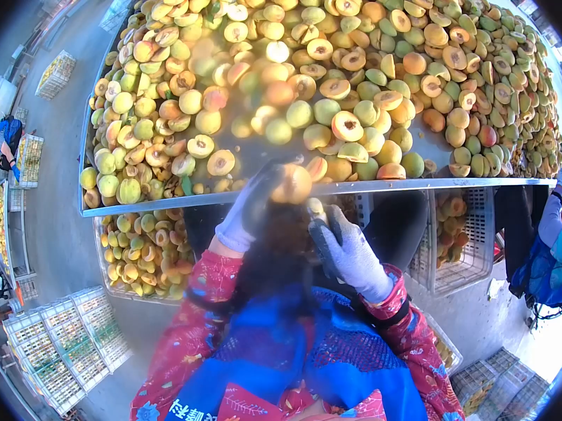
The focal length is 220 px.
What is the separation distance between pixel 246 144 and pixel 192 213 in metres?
0.220

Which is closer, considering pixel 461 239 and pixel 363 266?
pixel 363 266

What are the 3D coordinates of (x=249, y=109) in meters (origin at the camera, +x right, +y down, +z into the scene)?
(-0.071, -0.227, 0.443)

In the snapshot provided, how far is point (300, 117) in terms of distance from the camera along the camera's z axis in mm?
400

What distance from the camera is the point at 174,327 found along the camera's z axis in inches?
11.43

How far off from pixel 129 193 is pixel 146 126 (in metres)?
0.168

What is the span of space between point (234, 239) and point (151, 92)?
1.564ft

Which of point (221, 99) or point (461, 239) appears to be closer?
point (221, 99)

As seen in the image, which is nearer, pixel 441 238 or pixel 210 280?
pixel 210 280

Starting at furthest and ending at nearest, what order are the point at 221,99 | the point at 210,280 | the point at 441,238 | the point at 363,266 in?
the point at 441,238 > the point at 221,99 > the point at 210,280 > the point at 363,266

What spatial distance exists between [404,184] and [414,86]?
26.4 centimetres

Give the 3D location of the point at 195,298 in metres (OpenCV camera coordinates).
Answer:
(-0.141, 0.146, 0.318)

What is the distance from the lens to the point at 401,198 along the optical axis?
0.490 metres

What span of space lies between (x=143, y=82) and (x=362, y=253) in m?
0.613

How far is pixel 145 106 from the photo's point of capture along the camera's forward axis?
435 millimetres

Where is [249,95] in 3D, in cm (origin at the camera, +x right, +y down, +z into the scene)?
(-7.2, -26.1, 43.6)

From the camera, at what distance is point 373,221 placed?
527mm

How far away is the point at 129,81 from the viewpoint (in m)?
0.390

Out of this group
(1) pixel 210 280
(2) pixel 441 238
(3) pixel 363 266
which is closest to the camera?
(3) pixel 363 266

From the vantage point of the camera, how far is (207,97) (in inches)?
16.56

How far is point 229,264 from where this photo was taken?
322 millimetres

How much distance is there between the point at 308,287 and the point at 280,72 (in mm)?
477

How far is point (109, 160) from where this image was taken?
15.76 inches
